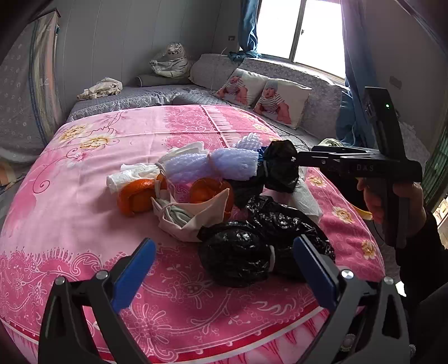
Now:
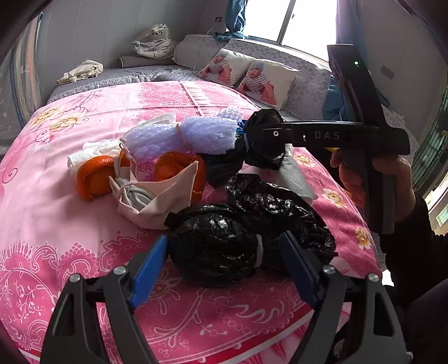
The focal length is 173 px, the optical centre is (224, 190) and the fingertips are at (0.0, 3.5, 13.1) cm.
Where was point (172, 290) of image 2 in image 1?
[207, 290]
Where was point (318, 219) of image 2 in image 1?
[321, 233]
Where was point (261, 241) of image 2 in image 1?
[273, 250]
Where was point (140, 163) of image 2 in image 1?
[175, 186]
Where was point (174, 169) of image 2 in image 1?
[206, 192]
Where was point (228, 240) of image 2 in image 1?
[250, 249]
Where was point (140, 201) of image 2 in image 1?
[181, 219]
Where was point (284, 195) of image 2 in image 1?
[293, 213]
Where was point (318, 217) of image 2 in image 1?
[320, 232]
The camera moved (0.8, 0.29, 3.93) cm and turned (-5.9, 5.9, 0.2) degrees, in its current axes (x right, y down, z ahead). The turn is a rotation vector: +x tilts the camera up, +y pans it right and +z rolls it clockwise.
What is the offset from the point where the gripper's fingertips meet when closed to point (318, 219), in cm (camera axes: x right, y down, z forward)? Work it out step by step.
Same point in image 1: (321, 233)
Lens distortion: too large to triangulate
Depth by eye ≈ 13.3 cm
Right of the camera ≈ 8.3 cm
Down from the camera ≈ 2.5 cm
Offset = (right, down, depth) − fingertips = (8.3, 2.5, 13.3) − (0.0, 3.5, 13.1) = (8.3, -1.0, 0.2) cm
Between the fingers? no
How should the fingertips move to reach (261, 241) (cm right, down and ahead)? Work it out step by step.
Same point in image 1: (273, 250)
Lens distortion: too large to triangulate
Depth by eye ≈ 12.1 cm
Right of the camera ≈ 2.8 cm
Down from the camera ≈ 3.7 cm
Offset = (right, down, depth) − fingertips = (2.8, 3.7, 12.1) − (0.0, 3.5, 13.1) = (2.8, 0.2, -1.0) cm
Between the fingers? maybe
